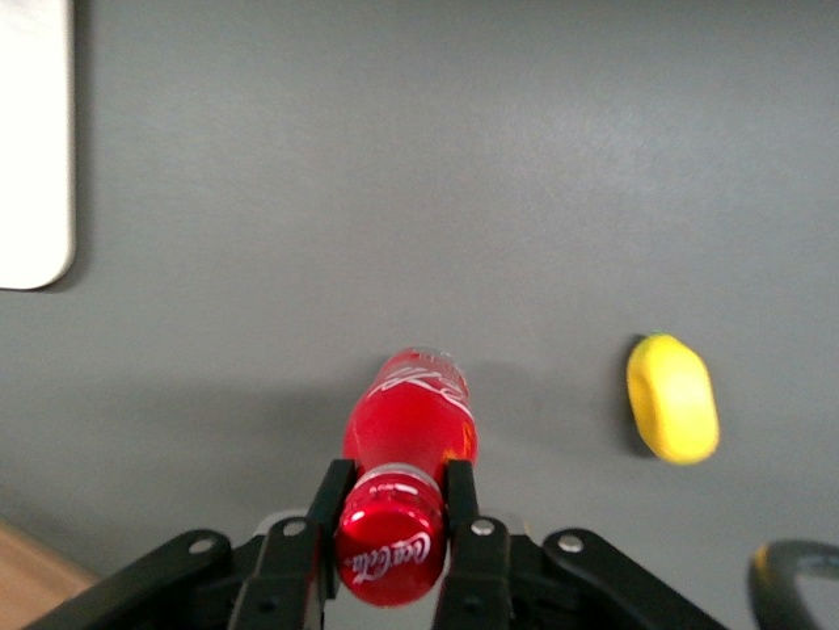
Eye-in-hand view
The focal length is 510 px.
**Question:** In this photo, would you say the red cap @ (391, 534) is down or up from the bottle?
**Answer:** down

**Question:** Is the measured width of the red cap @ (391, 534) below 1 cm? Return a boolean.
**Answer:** false

